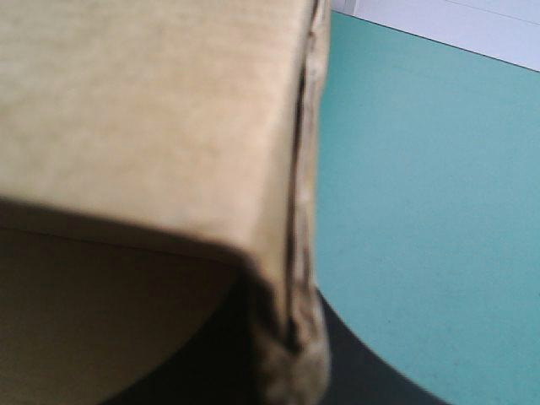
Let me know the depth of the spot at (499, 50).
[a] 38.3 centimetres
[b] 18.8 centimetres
[a]

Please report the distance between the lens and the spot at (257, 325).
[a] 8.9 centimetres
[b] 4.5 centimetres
[a]

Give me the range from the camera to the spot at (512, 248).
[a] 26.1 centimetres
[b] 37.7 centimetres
[a]

